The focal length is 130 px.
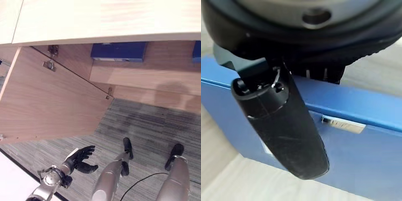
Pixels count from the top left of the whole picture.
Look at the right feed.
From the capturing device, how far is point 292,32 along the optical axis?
45 millimetres

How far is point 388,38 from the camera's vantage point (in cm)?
4.7

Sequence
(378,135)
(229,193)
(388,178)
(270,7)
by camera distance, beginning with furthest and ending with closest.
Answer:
(229,193), (388,178), (378,135), (270,7)

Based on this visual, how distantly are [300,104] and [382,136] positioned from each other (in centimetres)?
6.7

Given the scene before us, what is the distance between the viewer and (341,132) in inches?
3.86

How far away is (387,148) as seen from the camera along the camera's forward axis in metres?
0.096

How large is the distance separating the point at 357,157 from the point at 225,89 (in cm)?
13.1

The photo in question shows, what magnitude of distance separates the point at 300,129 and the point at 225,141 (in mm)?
218

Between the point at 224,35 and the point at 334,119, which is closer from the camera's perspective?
the point at 224,35

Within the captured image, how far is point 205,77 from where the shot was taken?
0.104 m

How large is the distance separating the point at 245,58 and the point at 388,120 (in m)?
0.092

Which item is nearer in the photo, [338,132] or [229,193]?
[338,132]

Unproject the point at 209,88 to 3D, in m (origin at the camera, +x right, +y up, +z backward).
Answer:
(-0.078, 0.010, -0.108)

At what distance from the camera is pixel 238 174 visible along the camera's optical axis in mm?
238

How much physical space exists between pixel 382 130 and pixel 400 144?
0.019 meters

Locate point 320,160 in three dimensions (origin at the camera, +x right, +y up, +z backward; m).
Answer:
(0.012, -0.039, -0.082)

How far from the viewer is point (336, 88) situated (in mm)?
98

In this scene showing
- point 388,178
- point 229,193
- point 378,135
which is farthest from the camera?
point 229,193

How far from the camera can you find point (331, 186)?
232 millimetres

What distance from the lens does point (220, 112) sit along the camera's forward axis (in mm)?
136

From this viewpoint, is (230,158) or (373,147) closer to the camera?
(373,147)

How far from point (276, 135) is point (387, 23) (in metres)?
0.062

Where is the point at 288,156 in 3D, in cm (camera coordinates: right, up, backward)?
(-0.7, -3.2, -7.1)
